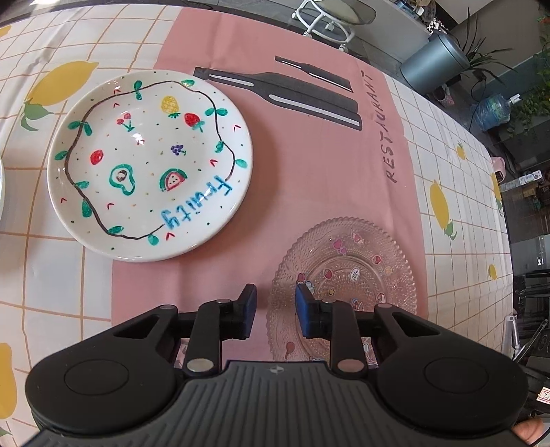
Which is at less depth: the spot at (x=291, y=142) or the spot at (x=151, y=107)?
The spot at (x=151, y=107)

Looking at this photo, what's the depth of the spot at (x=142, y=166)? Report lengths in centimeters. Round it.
Approximately 15 centimeters

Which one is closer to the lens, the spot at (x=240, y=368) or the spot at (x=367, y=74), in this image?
The spot at (x=240, y=368)

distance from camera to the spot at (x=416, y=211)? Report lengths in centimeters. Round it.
Approximately 26 centimeters

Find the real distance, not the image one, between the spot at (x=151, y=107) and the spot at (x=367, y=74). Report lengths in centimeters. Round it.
Approximately 28 centimeters

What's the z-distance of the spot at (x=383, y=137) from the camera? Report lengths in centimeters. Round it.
Approximately 26 centimeters

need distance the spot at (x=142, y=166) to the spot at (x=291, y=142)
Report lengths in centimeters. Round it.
Approximately 12 centimeters

